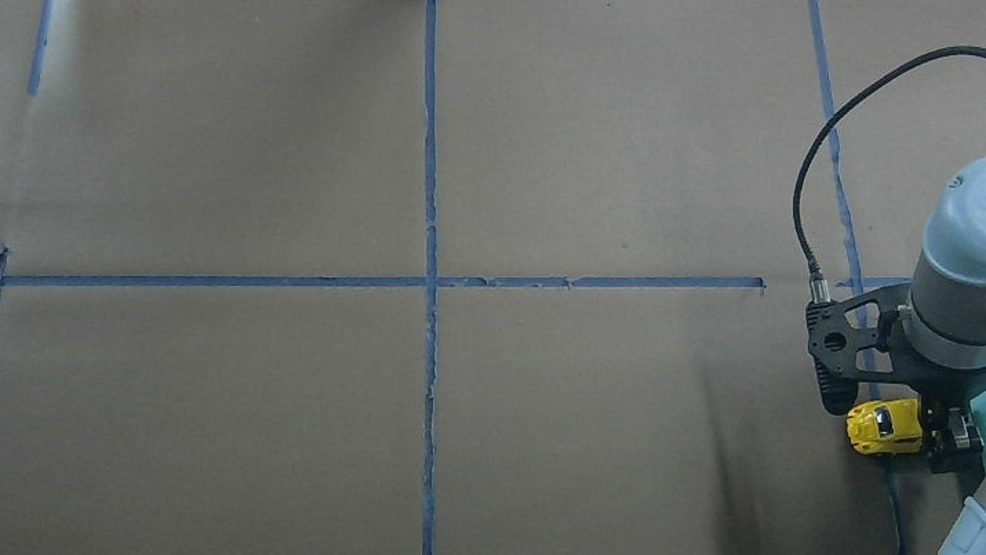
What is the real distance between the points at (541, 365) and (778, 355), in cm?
21.6
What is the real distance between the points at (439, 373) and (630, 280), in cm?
20.2
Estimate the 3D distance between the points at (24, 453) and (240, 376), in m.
0.194
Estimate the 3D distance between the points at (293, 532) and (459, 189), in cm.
36.5
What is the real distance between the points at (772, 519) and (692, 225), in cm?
29.1
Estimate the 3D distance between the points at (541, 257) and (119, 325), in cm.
39.5
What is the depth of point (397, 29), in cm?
99.8
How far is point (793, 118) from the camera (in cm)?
96.8
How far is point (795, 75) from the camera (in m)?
0.985
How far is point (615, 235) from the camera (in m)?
0.917
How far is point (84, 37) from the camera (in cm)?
98.4
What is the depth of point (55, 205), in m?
0.925
